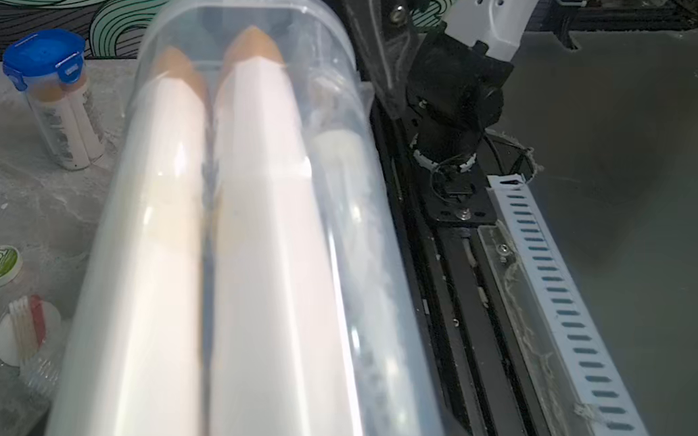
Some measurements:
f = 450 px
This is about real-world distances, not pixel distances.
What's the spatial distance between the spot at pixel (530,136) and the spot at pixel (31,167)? ~62.8 cm
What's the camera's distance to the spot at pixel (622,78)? ~71.7 cm
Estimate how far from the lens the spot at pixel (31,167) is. ~50.8 cm
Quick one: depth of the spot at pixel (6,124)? ~55.1 cm
